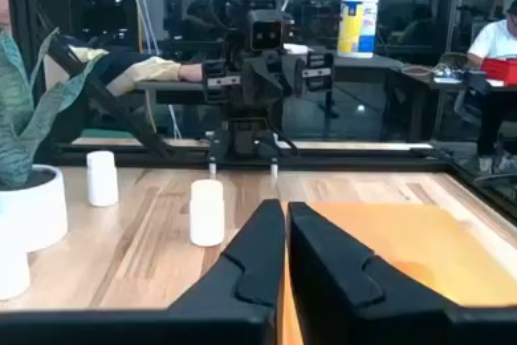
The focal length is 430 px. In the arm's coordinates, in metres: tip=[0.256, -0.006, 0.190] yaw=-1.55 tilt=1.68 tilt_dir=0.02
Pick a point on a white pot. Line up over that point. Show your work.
White pot: pixel (33, 206)
Going straight down, the gripper lands: below the picture
Error right in the picture ≈ -0.248 m
Error up in the picture ≈ 0.345 m
Picture right, in the arm's axes = (cos(yaw), sin(yaw)) = (cos(-1.55), sin(-1.55)) = (0.021, -1.000)
Picture up, in the arm's axes = (-sin(yaw), cos(yaw)) = (1.000, 0.021)
Move = error right × picture right + error up × picture up = -0.248 × (0.021, -1.000) + 0.345 × (1.000, 0.021) = (0.340, 0.255) m
Goal = tip + move = (0.256, -0.006) + (0.340, 0.255) = (0.596, 0.249) m
Length of the move = √(0.340² + 0.255²) = 0.425 m
Lined up already (within 0.02 m)? 0.425 ≥ 0.02, so no
